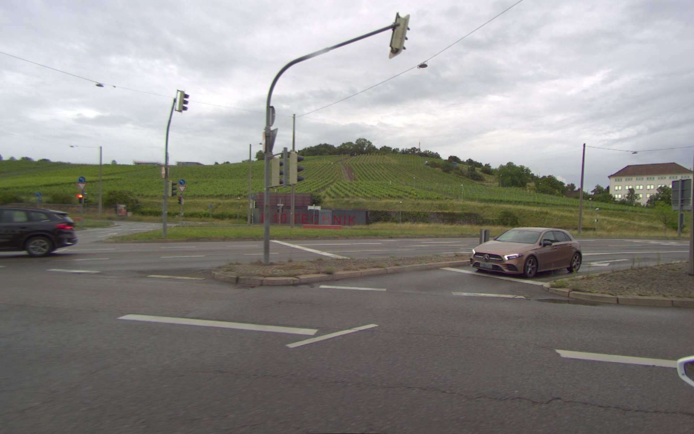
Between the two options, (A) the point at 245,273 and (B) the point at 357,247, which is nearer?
(A) the point at 245,273

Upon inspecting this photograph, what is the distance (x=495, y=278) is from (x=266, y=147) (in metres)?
7.34

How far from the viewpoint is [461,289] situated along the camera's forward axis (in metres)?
7.95

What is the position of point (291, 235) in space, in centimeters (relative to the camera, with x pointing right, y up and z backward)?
(-368, -100, -2258)

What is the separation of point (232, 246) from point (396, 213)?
51.0m

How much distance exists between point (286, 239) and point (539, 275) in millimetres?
13497

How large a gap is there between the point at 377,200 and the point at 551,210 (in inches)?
1320

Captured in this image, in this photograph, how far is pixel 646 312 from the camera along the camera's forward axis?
21.2ft

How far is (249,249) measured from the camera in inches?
589

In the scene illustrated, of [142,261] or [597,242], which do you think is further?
[597,242]

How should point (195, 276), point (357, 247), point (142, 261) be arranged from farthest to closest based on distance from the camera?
1. point (357, 247)
2. point (142, 261)
3. point (195, 276)

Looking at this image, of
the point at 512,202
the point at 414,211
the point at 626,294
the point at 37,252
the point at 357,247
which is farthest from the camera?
the point at 512,202

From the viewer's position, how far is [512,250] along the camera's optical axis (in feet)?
34.0

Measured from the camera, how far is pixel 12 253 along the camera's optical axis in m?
11.6

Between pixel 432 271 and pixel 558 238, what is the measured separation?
4.66 m

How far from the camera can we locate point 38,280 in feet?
24.6

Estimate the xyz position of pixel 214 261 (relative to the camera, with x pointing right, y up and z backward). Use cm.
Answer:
(-436, -129, -1144)

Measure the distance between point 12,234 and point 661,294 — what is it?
17.9 meters

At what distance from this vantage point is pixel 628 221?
215 ft

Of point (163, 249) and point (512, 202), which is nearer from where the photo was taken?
point (163, 249)

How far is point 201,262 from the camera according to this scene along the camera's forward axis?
11.1 metres

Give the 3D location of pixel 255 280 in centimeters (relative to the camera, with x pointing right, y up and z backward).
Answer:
(-221, -137, -836)

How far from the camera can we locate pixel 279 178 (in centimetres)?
1063
